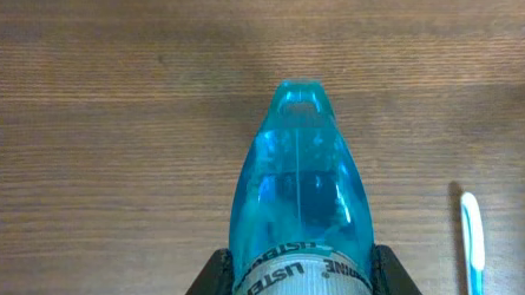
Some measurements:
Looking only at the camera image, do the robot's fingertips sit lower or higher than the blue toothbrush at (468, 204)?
lower
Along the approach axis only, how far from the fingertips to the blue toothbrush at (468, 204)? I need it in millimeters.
135mm
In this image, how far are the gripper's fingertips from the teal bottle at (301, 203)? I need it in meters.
0.016m
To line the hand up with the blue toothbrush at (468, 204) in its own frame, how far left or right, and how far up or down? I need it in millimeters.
right by 108mm; down by 82mm
